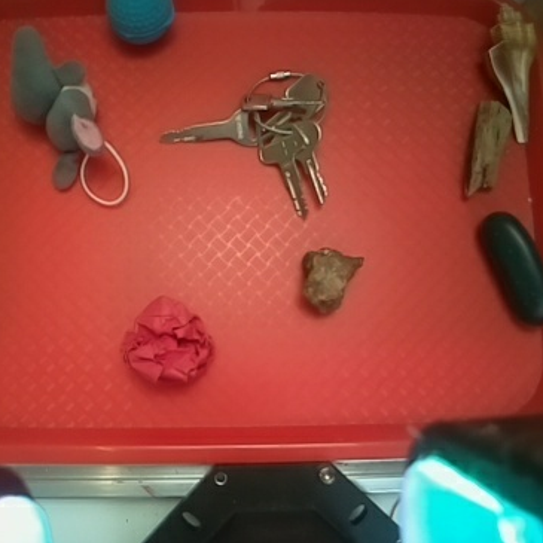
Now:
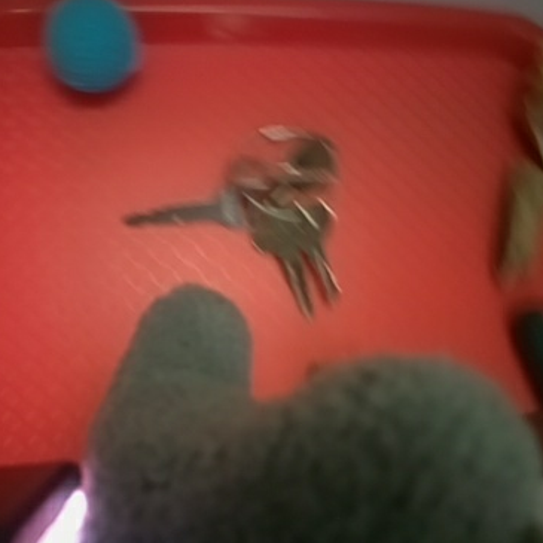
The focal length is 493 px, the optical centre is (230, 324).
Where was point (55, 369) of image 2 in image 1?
[104, 250]
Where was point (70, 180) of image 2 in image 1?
[121, 110]
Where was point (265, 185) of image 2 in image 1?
[267, 108]
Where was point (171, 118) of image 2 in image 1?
[199, 64]
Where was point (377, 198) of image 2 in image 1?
[361, 125]
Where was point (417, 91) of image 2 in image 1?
[395, 44]
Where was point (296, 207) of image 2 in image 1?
[295, 131]
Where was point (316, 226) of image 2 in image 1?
[311, 146]
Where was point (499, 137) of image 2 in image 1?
[466, 79]
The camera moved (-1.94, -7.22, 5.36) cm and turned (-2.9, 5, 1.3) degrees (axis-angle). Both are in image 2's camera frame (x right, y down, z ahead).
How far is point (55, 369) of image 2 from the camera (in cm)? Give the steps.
Match in image 1: (104, 250)
Lens distortion: small
With the camera's turn undone = (104, 250) rotated by (2.9, -5, -1.3) degrees = (54, 225)
Disparity in y = 225 - 369 = -144 px
Pixels from centre = 225 - 324 = -99 px
Depth = (focal length × move down - pixels from centre × move ahead) / disparity = (493 × (-7.22) - (-99) × 5.36) / (-144) = (-3559.46 - (-530.64)) / (-144) = -3028.82 / (-144) = 21.0 cm
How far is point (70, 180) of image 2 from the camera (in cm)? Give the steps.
Match in image 1: (121, 110)
Lens distortion: small
With the camera's turn undone = (121, 110) rotated by (2.9, -5, -1.3) degrees = (66, 77)
Disparity in y = 77 - 180 = -103 px
Pixels from centre = 77 - 324 = -247 px
Depth = (focal length × move down - pixels from centre × move ahead) / disparity = (493 × (-7.22) - (-247) × 5.36) / (-103) = (-3559.46 - (-1323.92)) / (-103) = -2235.54 / (-103) = 21.7 cm
